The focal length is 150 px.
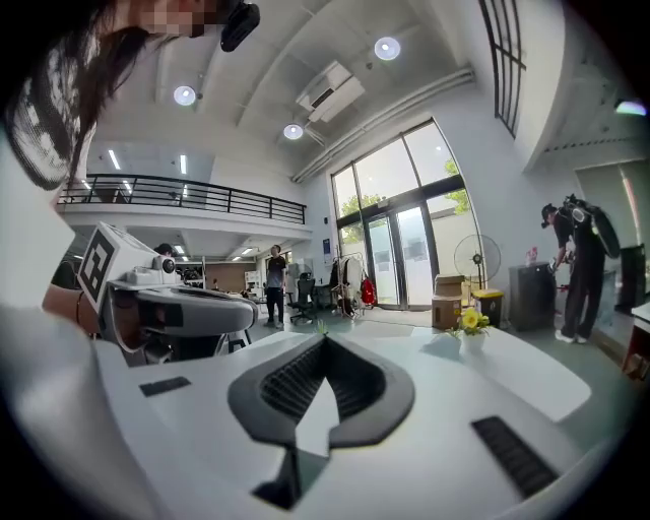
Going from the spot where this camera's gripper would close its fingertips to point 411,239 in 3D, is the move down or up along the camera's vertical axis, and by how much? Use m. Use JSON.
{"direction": "up", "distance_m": 0.442}

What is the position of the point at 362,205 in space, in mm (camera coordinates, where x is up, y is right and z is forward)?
(1423, 1044, 4104)

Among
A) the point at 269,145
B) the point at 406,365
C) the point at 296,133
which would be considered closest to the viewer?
the point at 406,365

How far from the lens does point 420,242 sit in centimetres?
303.7

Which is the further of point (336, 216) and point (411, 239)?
point (336, 216)

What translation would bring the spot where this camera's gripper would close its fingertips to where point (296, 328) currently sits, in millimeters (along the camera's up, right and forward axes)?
(-1443, -589, 2842)

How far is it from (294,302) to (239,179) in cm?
391.7

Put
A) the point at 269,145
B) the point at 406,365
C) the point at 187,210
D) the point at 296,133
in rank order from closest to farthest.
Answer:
the point at 406,365 < the point at 187,210 < the point at 296,133 < the point at 269,145

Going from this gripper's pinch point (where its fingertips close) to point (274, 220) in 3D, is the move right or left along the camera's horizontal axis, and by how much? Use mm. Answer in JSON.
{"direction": "left", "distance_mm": 1491}

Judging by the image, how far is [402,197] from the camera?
324.7cm

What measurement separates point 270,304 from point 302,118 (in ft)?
17.082

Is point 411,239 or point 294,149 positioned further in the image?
point 294,149

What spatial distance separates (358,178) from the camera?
419.1 centimetres

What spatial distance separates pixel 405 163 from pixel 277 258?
382.4 cm

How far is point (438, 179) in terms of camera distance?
8.679 feet

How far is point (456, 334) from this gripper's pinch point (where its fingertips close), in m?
0.618

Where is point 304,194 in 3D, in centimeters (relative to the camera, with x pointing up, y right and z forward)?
(234.0, -78.4, 551.1)

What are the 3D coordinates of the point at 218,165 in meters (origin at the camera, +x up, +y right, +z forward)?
(2.727, -3.166, 3.614)

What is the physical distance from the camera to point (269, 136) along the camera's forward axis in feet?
13.570

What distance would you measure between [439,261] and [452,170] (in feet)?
6.482

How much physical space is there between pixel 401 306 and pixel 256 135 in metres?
6.584

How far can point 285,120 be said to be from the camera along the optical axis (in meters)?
3.651

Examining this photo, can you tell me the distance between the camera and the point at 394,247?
3.456m

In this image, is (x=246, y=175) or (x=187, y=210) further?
(x=246, y=175)

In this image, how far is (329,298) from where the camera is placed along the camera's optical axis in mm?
4350

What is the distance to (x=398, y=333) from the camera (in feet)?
7.192

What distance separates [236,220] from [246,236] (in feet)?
2.281
